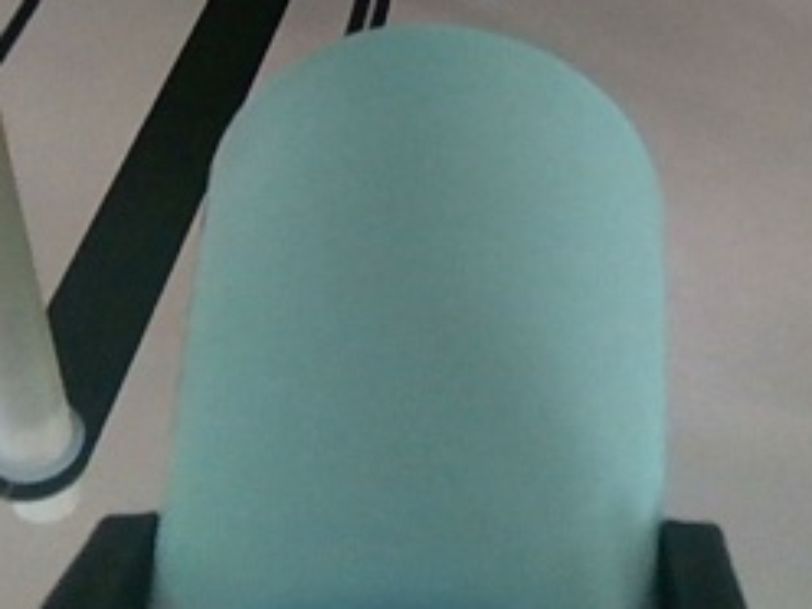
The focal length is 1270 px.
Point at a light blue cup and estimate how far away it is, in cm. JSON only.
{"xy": [404, 581], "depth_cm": 12.4}
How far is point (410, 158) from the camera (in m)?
0.17
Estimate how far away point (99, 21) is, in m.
0.38
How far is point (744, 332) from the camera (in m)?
0.43
